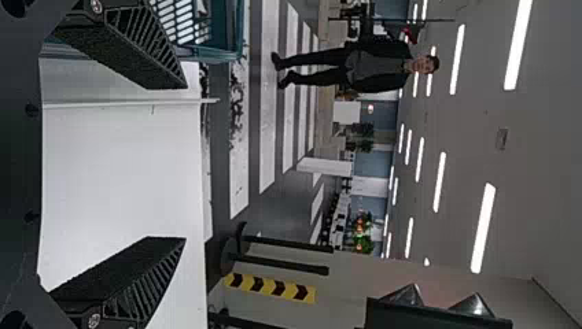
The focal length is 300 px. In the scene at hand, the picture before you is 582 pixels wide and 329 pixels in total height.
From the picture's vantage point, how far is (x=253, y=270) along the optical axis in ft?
8.745

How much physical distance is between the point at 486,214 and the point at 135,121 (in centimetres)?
431.7

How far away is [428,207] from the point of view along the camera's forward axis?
22.202 feet

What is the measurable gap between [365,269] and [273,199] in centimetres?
151.9

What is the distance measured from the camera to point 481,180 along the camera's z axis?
13.228ft

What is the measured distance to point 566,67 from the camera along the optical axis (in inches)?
99.23

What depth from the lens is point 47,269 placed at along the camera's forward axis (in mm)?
330

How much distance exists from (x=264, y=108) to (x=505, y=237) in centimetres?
299.3

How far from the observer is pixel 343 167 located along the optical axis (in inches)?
202.80

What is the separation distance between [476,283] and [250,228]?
7.121 feet

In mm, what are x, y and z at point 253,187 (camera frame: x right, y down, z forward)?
(-392, 249, 3086)

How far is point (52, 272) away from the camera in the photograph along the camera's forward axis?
0.336 meters

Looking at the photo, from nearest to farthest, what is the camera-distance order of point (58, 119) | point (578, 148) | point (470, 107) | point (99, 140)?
point (58, 119) → point (99, 140) → point (578, 148) → point (470, 107)

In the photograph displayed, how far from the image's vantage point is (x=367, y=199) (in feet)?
43.110

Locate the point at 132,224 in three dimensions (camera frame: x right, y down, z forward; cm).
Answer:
(-24.1, 9.3, 45.0)

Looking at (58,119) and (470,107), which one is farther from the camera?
(470,107)

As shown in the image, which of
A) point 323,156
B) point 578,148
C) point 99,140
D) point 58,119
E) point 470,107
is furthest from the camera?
point 323,156

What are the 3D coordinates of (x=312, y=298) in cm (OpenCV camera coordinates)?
(16.9, 108.8, 238.4)

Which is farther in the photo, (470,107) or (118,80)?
(470,107)

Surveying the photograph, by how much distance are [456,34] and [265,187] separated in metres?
5.122

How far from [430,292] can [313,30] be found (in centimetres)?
465.5

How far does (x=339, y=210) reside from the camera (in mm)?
11127

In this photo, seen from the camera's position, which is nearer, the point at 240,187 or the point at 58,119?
the point at 58,119
